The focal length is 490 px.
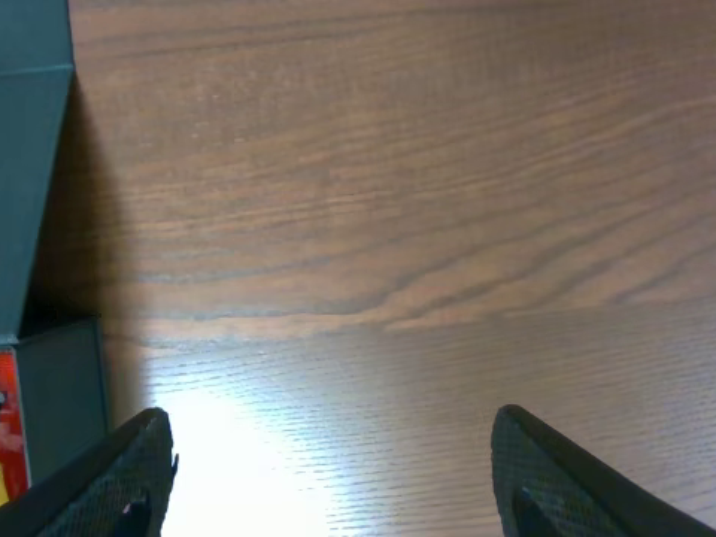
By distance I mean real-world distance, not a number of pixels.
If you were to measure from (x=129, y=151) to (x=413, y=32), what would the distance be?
0.654 ft

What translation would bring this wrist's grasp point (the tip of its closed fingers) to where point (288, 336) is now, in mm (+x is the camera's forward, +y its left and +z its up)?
(225, 40, -11)

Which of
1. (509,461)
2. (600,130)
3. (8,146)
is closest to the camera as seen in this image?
(509,461)

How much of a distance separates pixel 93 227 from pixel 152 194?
0.047m

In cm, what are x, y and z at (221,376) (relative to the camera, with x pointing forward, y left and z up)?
(32.1, 9.2, -7.3)

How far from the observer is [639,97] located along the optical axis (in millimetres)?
310

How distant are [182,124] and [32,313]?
16.6 centimetres

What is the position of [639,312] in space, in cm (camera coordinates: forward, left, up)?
(32.1, -17.9, -2.8)

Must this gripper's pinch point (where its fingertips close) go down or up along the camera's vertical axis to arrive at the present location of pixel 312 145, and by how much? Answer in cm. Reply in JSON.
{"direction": "up", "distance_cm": 11.4}

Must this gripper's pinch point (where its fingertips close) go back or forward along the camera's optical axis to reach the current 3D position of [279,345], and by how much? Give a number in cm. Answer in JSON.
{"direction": "forward", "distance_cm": 22.6}

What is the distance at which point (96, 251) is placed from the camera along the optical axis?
31.4cm

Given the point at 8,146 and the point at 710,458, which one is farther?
the point at 710,458

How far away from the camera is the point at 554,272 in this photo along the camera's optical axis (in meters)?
0.318

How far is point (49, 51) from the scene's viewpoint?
299 mm

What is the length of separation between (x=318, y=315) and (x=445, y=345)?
0.279 feet

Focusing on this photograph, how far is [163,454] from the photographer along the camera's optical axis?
8.9 centimetres

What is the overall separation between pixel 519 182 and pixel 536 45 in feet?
0.280

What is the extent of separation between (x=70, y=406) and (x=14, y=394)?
32 millimetres

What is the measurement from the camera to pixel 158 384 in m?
0.321

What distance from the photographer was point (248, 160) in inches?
12.22

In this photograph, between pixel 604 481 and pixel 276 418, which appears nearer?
pixel 604 481

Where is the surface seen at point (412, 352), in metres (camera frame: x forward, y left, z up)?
(0.322, -0.035, -0.055)

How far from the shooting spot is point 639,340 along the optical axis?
0.323 meters

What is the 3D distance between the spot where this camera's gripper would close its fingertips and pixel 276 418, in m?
0.244

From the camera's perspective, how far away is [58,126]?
0.280 meters

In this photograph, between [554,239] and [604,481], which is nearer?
[604,481]

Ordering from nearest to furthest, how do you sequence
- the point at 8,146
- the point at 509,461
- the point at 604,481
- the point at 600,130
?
the point at 604,481 < the point at 509,461 < the point at 8,146 < the point at 600,130
